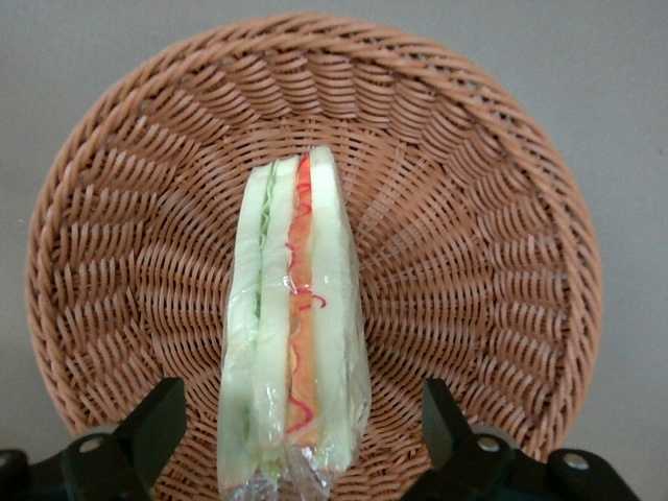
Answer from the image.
In the wrist camera image, the vertical offset of the basket at column 470, row 261 from the gripper's pointing line is 0.037 m up.
To center on the basket at column 470, row 261, the arm must translate right.
Getting the fingertips onto the sandwich at column 297, row 313 requires moving 0.003 m left, 0.030 m up and 0.002 m forward.
The basket at column 470, row 261 lies ahead of the gripper tips, along the gripper axis, by 0.079 m.
